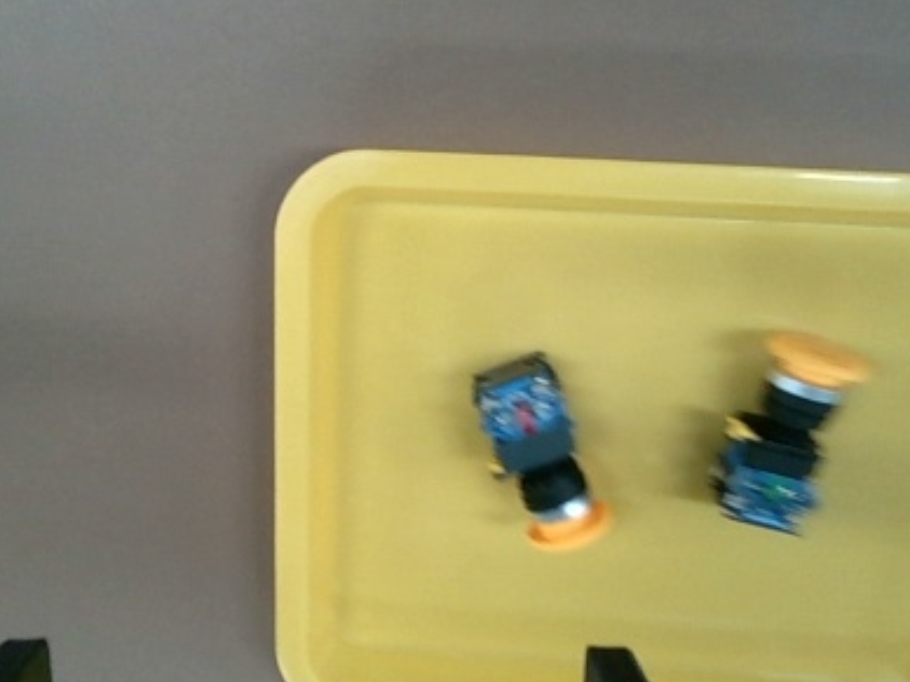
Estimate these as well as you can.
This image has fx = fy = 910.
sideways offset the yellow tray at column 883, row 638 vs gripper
Best guess: 24.3 cm to the right.
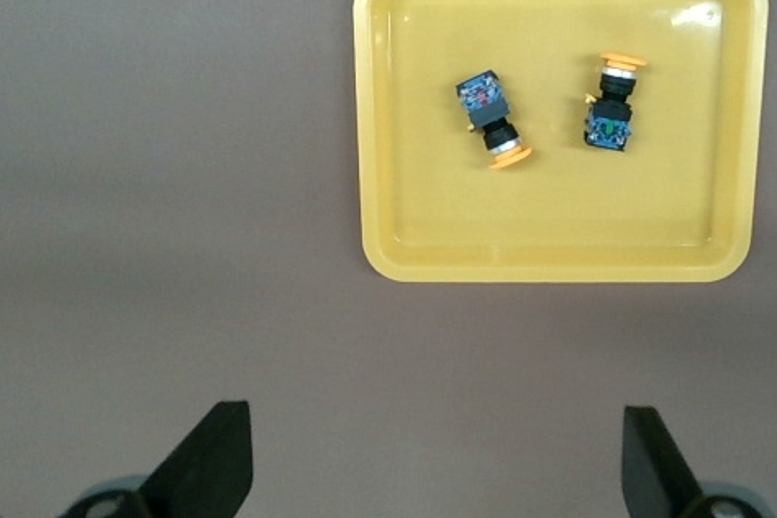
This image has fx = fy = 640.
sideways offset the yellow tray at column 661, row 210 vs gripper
Best guess: 17.1 cm to the right.
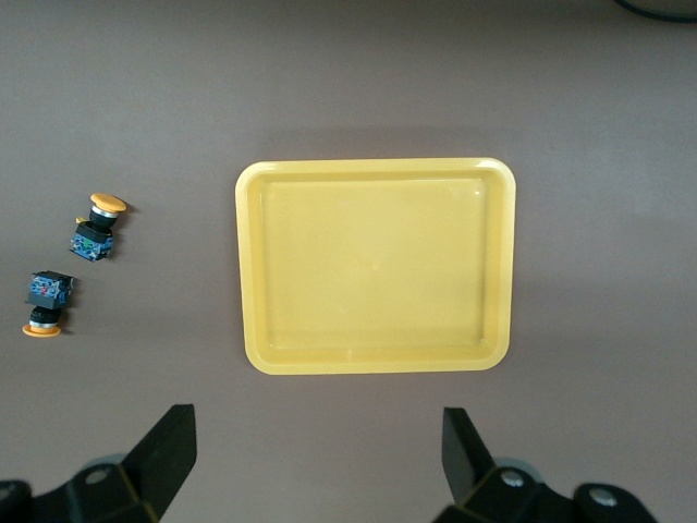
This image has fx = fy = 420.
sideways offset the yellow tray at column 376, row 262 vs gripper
Best guess: 4.6 cm to the right.
